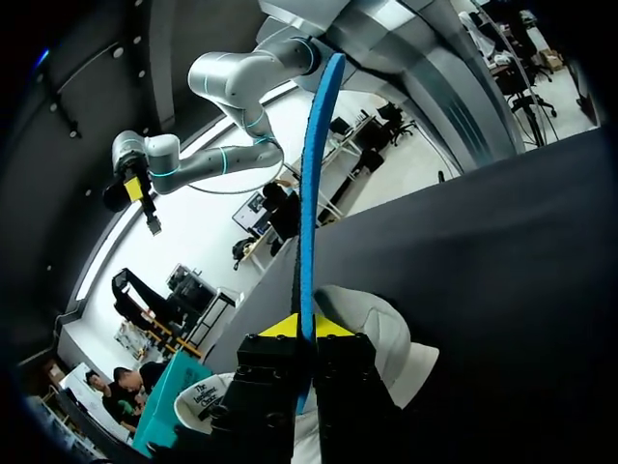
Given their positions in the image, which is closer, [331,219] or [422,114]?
[422,114]

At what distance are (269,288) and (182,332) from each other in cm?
221.3

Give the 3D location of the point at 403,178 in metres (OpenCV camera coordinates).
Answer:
(1.183, -0.724, 2.250)

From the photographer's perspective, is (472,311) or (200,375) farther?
(200,375)

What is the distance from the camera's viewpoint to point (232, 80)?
270mm

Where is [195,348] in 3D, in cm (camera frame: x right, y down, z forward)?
(-170.6, 170.0, 243.6)

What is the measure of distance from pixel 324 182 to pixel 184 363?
11.959ft

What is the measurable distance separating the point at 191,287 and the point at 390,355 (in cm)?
269.8

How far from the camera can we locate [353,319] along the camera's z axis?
127 millimetres

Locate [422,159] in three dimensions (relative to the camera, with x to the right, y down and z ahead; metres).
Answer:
(1.438, -0.973, 2.122)

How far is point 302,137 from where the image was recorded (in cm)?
371.1

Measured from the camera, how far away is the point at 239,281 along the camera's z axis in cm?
289.8

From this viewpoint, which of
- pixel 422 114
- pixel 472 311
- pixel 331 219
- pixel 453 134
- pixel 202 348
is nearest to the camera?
pixel 472 311

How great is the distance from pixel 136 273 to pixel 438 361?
3.46 metres

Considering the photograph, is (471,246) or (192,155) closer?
(471,246)

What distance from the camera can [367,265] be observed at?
13.30 inches

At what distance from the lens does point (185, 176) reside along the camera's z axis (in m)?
0.53

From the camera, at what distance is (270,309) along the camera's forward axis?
21.40 inches

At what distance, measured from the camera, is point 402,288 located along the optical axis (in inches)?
9.25

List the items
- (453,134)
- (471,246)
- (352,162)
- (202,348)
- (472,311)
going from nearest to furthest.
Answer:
1. (472,311)
2. (471,246)
3. (453,134)
4. (202,348)
5. (352,162)

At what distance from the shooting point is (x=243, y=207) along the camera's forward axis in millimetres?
3033

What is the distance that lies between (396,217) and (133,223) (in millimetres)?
3482

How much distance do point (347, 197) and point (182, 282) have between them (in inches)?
116.44
